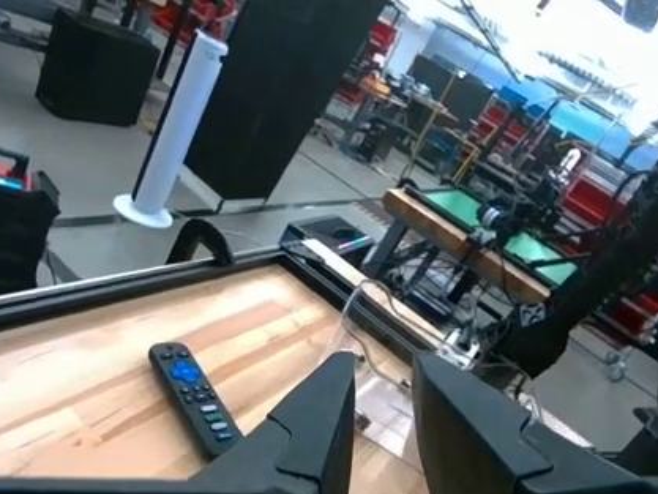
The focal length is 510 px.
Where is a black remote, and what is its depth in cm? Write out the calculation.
Pixel: (186, 385)
Edge pixels: (177, 406), (211, 385)
Size in pixels = sqrt((211 - 177)^2 + (406 - 385)^2) = 40 px
Real size: about 3.7 cm
Distance = focal length * real size / size in pixels = 510 * 3.7 / 40 = 47.2 cm
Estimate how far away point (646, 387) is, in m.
4.47
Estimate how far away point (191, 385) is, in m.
0.47
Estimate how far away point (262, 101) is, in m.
2.96
